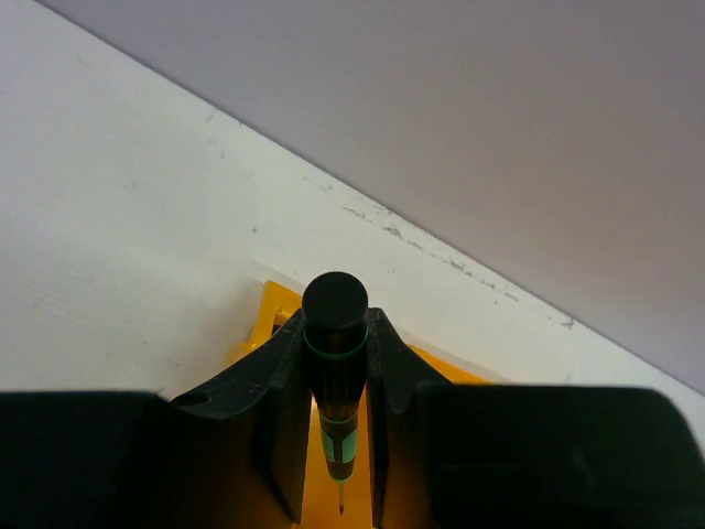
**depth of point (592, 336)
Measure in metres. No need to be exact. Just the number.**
0.47

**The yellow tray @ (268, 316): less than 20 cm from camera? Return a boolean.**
false

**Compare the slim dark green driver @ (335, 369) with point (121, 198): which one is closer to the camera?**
slim dark green driver @ (335, 369)

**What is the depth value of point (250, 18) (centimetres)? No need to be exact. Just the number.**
24

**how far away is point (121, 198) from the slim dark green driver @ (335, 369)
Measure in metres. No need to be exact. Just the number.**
0.25

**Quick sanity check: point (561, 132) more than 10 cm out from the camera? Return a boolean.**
true

